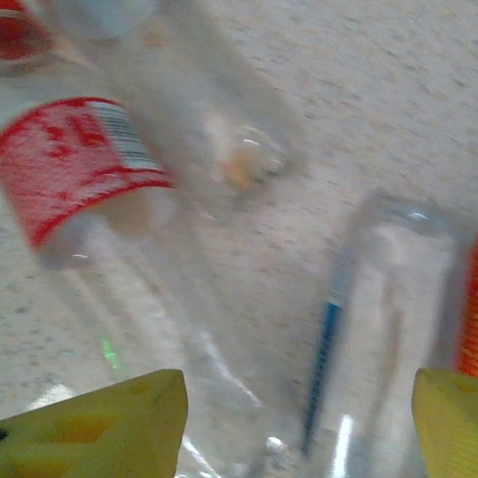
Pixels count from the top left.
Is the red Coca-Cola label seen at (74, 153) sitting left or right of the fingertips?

left

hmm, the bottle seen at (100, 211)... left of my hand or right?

left

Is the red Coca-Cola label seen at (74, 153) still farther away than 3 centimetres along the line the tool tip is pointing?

Yes.

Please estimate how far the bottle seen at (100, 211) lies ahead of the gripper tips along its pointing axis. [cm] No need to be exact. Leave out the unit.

6

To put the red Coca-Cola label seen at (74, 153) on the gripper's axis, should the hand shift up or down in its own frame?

up

